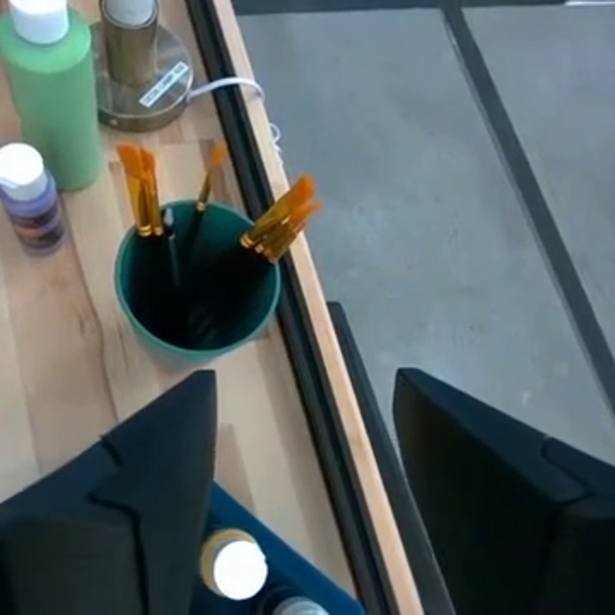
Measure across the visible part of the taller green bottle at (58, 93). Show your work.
Physical size ≈ 4.7 cm
Endpoints: (12, 98), (95, 90)
Size in pixels = sqrt((95 - 12)^2 + (98 - 90)^2) = 83 px
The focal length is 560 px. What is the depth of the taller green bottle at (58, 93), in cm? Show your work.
Depth = focal length * physical size / size in pixels = 560 * 4.7 / 83 = 31.7 cm
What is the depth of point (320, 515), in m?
0.389
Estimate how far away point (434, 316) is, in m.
1.433
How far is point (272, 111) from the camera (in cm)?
149.9
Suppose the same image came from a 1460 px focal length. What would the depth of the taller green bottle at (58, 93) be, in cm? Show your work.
Depth = focal length * physical size / size in pixels = 1460 * 4.7 / 83 = 82.7 cm
